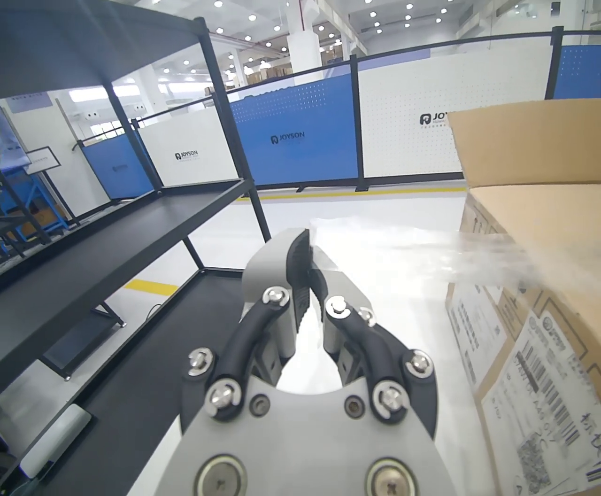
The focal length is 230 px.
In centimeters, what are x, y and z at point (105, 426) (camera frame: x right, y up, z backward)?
(-47.0, -41.7, -47.7)

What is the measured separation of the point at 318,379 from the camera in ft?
0.845

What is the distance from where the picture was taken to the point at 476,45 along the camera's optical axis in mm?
1522

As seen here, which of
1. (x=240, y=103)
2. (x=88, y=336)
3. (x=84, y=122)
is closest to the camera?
(x=88, y=336)

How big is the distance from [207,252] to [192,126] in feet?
5.618

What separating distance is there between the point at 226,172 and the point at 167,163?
89.0 centimetres

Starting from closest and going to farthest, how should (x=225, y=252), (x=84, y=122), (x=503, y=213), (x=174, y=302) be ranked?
(x=503, y=213)
(x=174, y=302)
(x=225, y=252)
(x=84, y=122)

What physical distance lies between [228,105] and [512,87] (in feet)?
7.295

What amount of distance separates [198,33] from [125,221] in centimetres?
47.3

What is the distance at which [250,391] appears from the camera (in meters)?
0.063

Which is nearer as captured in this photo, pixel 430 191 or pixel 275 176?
pixel 430 191

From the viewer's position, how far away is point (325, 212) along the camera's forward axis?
2.127 m

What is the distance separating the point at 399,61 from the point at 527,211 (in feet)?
7.341

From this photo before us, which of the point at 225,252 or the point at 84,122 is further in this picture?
the point at 84,122

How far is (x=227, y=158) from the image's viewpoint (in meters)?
2.643

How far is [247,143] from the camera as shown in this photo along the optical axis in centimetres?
249.7

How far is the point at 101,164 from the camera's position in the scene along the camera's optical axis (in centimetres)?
326.4

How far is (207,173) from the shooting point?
2.823m

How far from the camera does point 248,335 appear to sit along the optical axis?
0.260 ft

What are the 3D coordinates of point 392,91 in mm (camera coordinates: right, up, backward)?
(721, 1330, -1860)

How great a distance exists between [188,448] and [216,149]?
3.026m

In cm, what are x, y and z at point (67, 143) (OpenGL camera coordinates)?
(-357.3, 155.5, -307.2)
